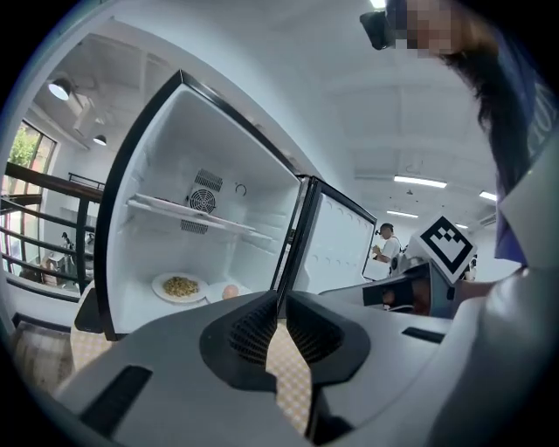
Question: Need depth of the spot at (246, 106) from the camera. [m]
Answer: approximately 1.041 m

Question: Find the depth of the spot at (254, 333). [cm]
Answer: approximately 7.1 cm

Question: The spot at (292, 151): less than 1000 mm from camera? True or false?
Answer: false

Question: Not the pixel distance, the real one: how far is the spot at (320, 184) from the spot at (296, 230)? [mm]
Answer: approximately 155 mm

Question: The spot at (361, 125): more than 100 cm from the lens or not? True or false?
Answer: true

